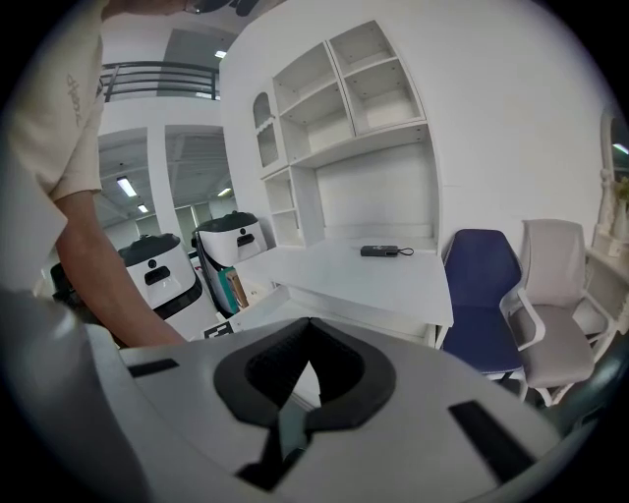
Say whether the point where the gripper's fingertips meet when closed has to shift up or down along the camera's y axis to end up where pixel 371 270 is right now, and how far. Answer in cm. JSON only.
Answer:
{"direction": "down", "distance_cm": 3.2}

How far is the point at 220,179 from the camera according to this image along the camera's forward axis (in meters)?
4.080

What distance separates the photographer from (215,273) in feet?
3.559

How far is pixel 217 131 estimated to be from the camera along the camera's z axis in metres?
1.581

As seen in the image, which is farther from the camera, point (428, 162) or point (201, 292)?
point (201, 292)

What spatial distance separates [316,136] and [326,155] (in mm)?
293

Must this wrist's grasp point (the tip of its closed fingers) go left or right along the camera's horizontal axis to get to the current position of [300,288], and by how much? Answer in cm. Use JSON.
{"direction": "left", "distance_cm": 3.3}

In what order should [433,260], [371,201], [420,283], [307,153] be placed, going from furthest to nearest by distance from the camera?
[307,153] → [371,201] → [433,260] → [420,283]

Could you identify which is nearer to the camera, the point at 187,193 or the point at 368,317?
the point at 368,317

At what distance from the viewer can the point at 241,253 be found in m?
1.160

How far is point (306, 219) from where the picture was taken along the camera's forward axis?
913mm

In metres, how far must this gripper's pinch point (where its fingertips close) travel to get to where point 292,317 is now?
0.478

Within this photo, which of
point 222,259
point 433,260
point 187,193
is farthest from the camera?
point 187,193

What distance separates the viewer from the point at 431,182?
558mm

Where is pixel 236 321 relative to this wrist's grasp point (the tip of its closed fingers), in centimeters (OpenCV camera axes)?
(-25.5, 20.6, 34.4)

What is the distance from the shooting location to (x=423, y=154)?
0.564m

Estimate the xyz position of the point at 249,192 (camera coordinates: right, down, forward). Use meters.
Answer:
(-0.697, -0.611, 1.524)

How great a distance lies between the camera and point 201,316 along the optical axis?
865mm

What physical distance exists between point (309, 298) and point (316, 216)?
1.951 ft

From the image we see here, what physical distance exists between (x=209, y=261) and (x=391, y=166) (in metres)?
1.455

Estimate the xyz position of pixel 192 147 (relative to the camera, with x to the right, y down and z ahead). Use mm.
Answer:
(-2045, -1696, 1834)

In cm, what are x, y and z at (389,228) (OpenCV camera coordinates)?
(44.4, -10.6, 78.8)

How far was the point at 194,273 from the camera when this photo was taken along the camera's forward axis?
921 mm

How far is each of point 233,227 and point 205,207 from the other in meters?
6.048

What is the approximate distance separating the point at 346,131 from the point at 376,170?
0.304 m

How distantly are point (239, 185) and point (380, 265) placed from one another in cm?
177.9

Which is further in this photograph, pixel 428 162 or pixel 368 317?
pixel 428 162
